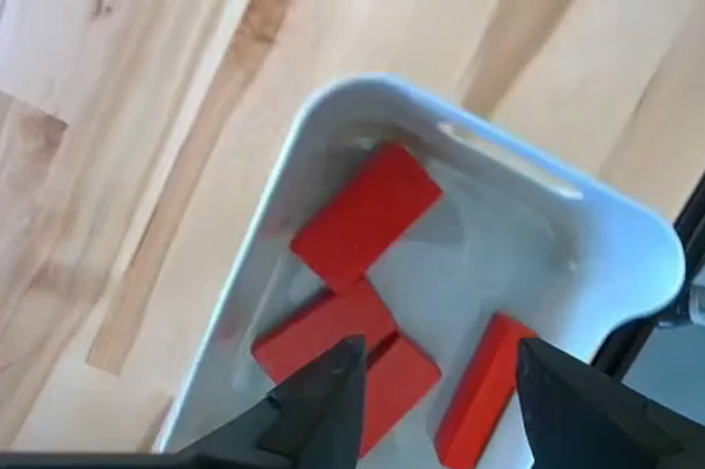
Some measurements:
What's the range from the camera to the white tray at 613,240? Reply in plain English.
About 0.192 metres.
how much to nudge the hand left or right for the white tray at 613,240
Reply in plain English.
About 0.072 metres right.
